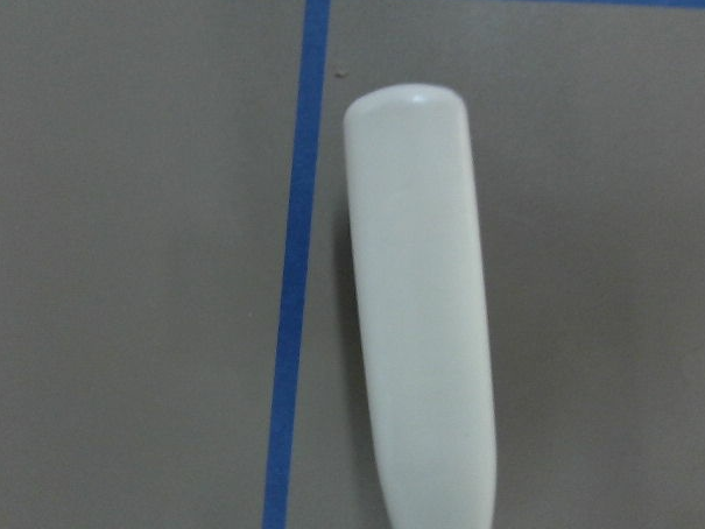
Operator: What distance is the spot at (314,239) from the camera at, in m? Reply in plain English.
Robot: Looking through the camera, the spot at (314,239) is about 0.220 metres away.
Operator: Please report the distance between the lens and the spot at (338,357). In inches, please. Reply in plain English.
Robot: The spot at (338,357) sits 8.7 inches from the camera.
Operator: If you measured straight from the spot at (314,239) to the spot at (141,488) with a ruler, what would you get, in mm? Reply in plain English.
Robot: The Euclidean distance from the spot at (314,239) to the spot at (141,488) measures 132 millimetres.
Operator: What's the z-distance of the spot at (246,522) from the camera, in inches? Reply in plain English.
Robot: The spot at (246,522) has a depth from the camera of 9.0 inches.
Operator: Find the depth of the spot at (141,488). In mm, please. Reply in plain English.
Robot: Seen from the camera, the spot at (141,488) lies at a depth of 233 millimetres.
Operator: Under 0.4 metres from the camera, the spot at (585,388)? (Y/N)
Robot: Y
